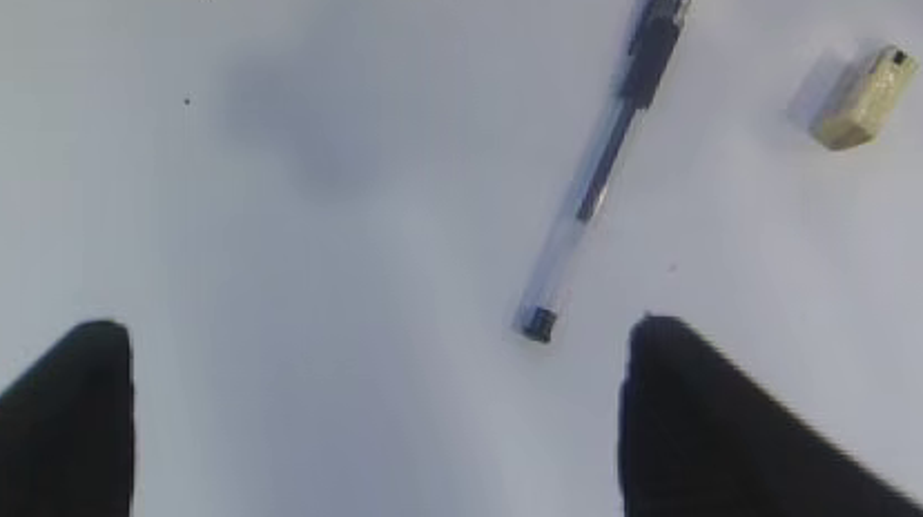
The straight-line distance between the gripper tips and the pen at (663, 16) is 26.3cm.
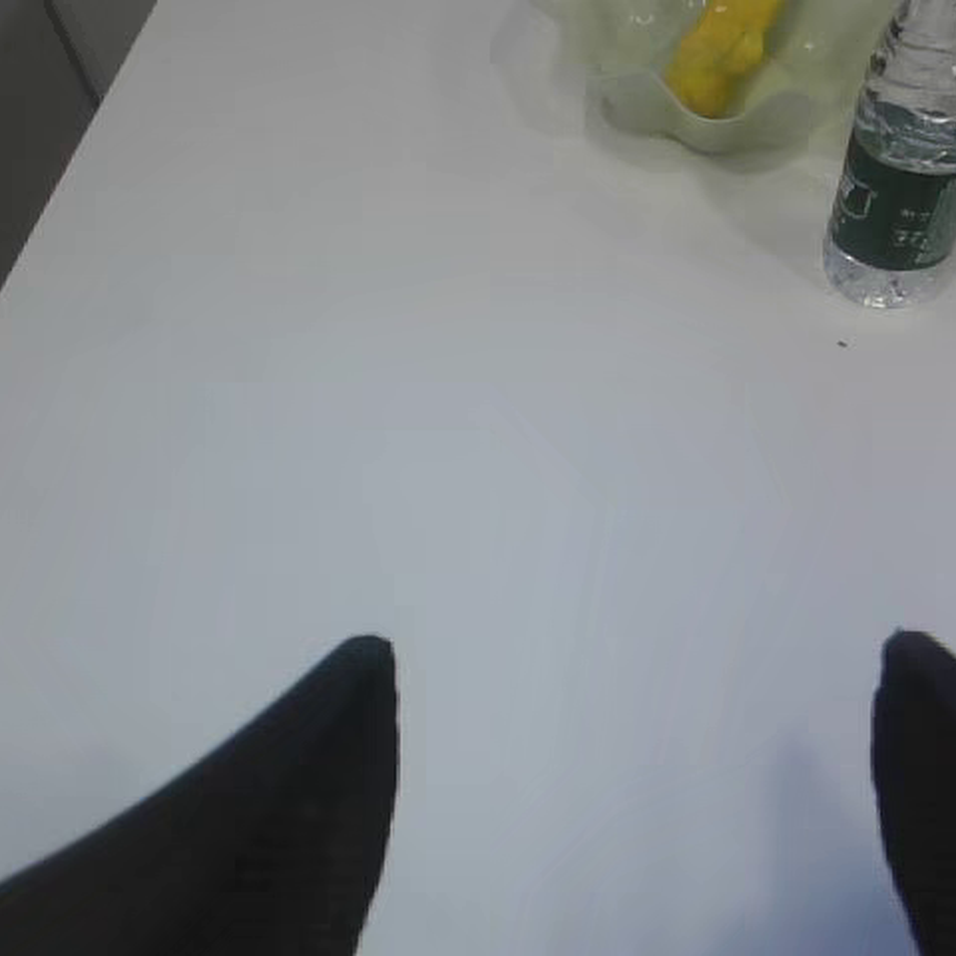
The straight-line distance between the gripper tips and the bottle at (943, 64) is 34.1cm.
